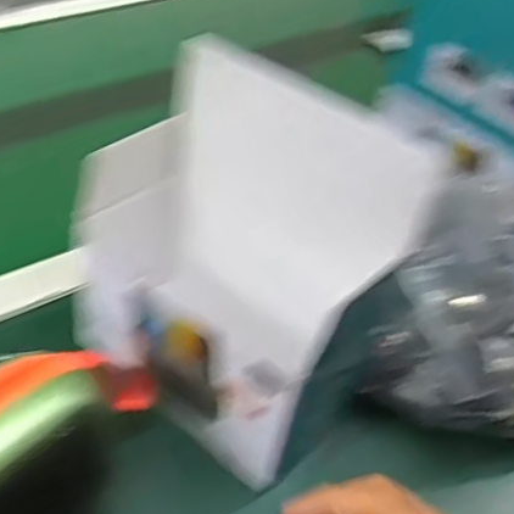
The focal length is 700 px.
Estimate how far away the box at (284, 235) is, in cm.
41.9
